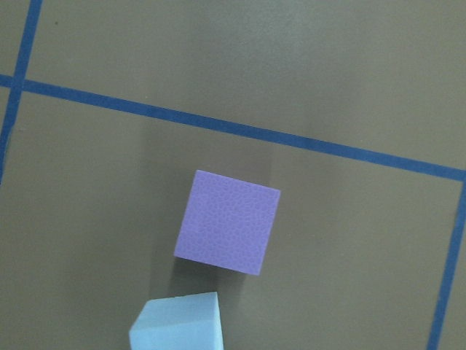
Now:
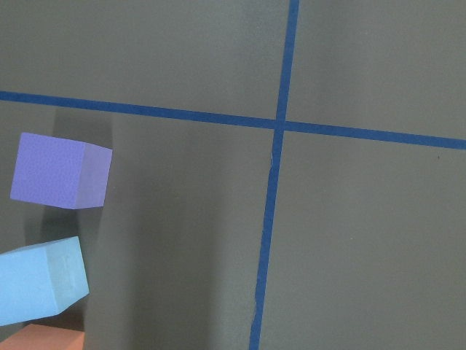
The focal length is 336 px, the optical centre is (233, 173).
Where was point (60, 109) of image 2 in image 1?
[206, 132]
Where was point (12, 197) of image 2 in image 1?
[176, 254]
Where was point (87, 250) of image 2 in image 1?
[226, 309]
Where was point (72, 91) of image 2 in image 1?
[224, 111]
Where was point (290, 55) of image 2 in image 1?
out of view
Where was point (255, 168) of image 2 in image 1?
[437, 227]
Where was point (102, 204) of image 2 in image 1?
hidden
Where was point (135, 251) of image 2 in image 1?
[286, 314]
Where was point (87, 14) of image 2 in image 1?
[249, 18]
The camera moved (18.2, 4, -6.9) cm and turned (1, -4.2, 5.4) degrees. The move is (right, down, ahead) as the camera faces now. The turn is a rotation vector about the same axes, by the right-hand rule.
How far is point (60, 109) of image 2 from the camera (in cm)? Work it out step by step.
Match in image 1: (206, 132)
Lens distortion: small
With the camera's turn undone = (206, 132) rotated by (-1, 4.2, -5.4) degrees = (227, 140)
Shift in x = 227 − 60 = 167 px
Pixels from centre = 227 − 233 = -6 px
Depth = (focal length × move right − pixels from centre × move ahead) / shift = (336 × 18.2 − (-6) × (-6.9)) / 167 = (6115.2 − 41.4) / 167 = 6073.8 / 167 = 36.4 cm
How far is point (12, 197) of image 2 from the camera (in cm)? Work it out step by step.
Match in image 1: (176, 254)
Lens distortion: small
With the camera's turn undone = (176, 254) rotated by (-1, 4.2, -5.4) degrees = (209, 263)
Shift in x = 209 − 12 = 197 px
Pixels from centre = 209 − 233 = -24 px
Depth = (focal length × move right − pixels from centre × move ahead) / shift = (336 × 18.2 − (-24) × (-6.9)) / 197 = (6115.2 − 165.6) / 197 = 5949.6 / 197 = 30.2 cm
